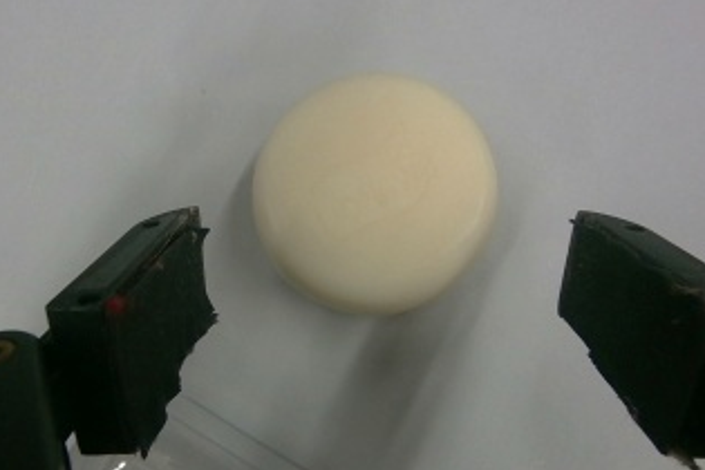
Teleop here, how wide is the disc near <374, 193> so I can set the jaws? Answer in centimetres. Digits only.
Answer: 6.3
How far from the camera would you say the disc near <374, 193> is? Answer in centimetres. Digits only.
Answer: 12.3
